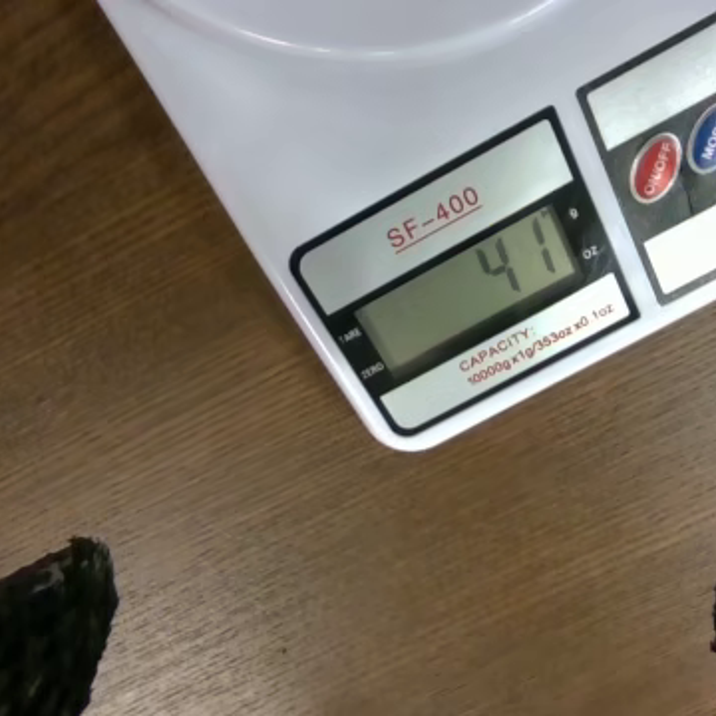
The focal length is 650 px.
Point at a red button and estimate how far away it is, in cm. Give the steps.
Pixel: (657, 162)
Edge pixels: (643, 203), (666, 134)
Size in pixels = √((666 − 643)² + (203 − 134)²) = 73 px
Actual size ≈ 1.6 cm
Depth = focal length × actual size / size in pixels = 650 × 1.6 / 73 = 14.2 cm
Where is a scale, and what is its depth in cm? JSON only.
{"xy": [512, 172], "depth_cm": 14.5}
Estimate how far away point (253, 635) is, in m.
0.201
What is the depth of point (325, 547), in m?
0.194
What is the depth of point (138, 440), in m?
0.182
